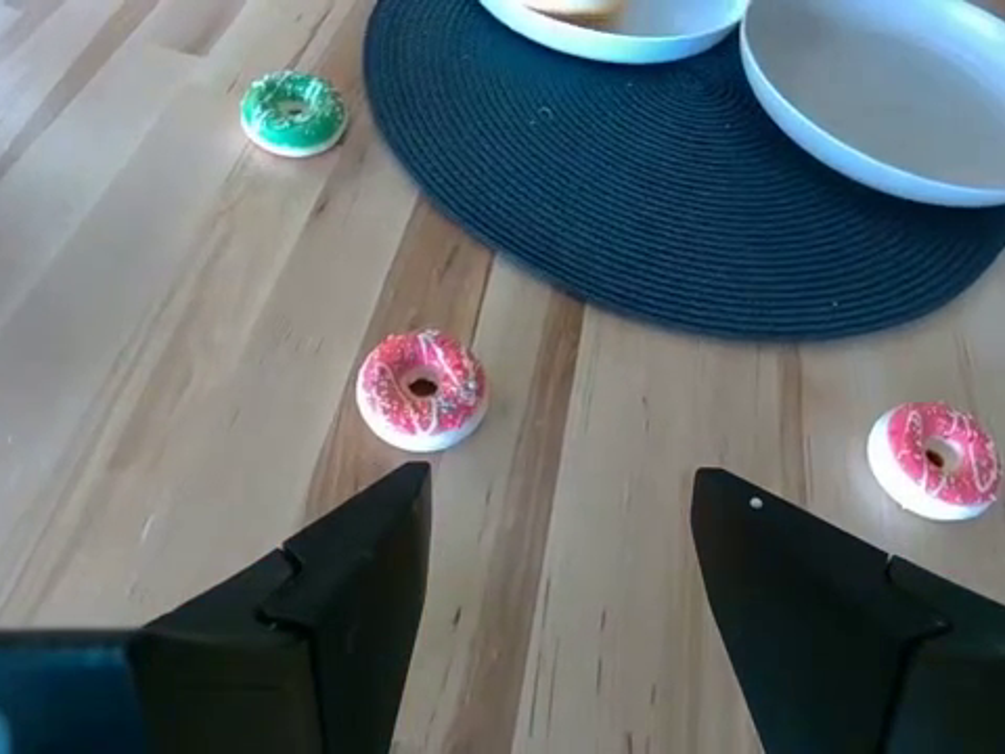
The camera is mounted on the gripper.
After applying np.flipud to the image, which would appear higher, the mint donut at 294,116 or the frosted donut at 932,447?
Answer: The frosted donut.
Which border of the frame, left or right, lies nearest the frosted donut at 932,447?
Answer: Right.
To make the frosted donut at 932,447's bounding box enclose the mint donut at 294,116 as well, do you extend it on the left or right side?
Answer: Left.
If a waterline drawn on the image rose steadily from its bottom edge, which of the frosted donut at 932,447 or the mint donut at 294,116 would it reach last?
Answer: The mint donut.
